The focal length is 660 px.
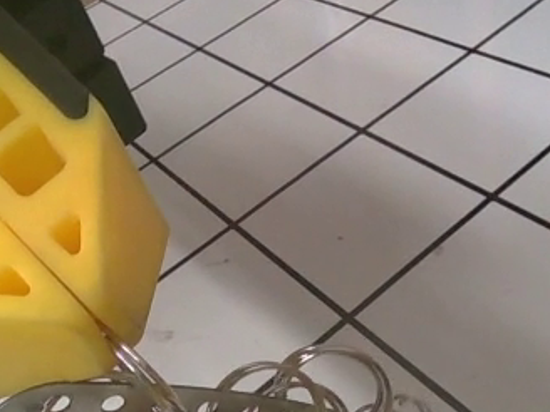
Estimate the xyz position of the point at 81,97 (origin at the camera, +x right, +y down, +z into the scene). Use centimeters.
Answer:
(-3.3, -1.8, 11.2)

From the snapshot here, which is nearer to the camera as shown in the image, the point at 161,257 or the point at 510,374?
the point at 161,257

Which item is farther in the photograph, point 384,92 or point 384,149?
point 384,92

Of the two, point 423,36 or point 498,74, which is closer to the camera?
point 498,74

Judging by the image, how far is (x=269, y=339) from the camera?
12.22 inches

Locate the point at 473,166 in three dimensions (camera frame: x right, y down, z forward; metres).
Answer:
(0.108, -0.021, 0.357)

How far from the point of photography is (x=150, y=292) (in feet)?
0.377

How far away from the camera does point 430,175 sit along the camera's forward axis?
14.22 inches

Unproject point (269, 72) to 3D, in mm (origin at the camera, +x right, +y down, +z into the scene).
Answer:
(-4, -97, 488)

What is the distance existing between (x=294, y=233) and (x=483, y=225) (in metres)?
0.098

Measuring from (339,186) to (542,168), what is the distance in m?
0.108

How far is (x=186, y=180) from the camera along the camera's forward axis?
421mm

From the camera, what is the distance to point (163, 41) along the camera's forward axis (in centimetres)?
57.8

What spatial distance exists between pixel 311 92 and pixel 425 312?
0.675 ft

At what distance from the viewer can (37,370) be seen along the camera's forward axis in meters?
0.105

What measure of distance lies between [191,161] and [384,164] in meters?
0.129

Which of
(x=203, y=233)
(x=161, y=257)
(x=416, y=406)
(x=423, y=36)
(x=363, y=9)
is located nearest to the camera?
(x=161, y=257)

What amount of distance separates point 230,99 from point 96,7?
0.923ft

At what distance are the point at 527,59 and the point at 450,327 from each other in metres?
0.208

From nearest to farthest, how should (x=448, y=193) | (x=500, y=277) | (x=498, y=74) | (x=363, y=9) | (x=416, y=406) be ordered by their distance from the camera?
1. (x=416, y=406)
2. (x=500, y=277)
3. (x=448, y=193)
4. (x=498, y=74)
5. (x=363, y=9)

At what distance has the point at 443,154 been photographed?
0.371 m

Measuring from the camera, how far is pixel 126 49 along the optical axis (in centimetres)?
58.5

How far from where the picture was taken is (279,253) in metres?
0.350
